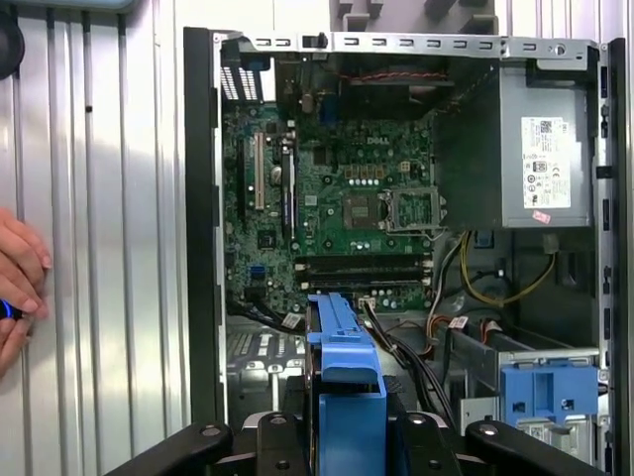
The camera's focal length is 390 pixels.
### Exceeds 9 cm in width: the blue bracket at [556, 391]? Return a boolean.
false

